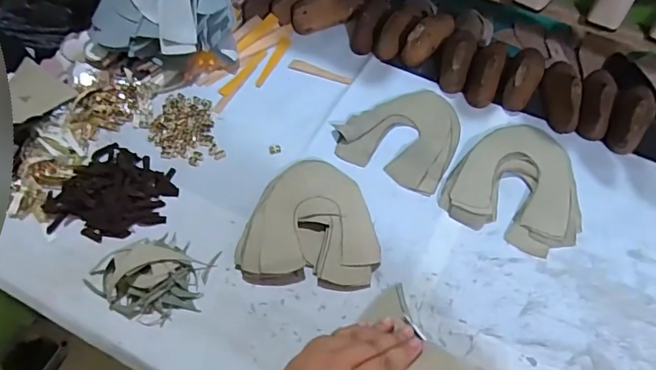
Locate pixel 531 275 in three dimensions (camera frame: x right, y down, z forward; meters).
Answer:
(0.256, 0.114, 0.617)

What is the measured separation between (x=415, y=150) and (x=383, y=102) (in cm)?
10.8

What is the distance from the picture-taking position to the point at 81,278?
62.8 cm

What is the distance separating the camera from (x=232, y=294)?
616 millimetres

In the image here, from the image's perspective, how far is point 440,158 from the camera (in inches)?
28.04

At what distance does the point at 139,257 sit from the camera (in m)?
0.614

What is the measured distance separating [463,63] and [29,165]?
65.8cm

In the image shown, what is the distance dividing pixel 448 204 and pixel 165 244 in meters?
0.380

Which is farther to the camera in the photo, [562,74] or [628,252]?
[562,74]

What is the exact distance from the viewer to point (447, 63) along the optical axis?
0.798 m

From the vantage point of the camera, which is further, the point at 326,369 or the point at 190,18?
the point at 190,18

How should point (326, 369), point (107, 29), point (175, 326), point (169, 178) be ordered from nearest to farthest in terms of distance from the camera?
point (326, 369)
point (175, 326)
point (169, 178)
point (107, 29)

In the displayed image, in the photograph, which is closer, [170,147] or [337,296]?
[337,296]

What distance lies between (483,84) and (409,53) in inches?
5.24

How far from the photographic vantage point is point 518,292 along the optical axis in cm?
60.6

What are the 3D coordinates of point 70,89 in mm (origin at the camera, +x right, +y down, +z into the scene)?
(-421, -155, 803)

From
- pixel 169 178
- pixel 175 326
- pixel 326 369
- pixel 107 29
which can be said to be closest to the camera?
pixel 326 369

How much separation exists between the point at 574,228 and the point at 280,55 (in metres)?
0.533

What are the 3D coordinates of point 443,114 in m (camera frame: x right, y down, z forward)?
(0.178, -0.108, 0.758)

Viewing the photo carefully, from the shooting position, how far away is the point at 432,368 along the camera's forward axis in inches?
16.34

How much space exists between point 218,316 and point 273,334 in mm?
73

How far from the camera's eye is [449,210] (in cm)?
66.6

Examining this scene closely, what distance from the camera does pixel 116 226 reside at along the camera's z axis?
66.8cm
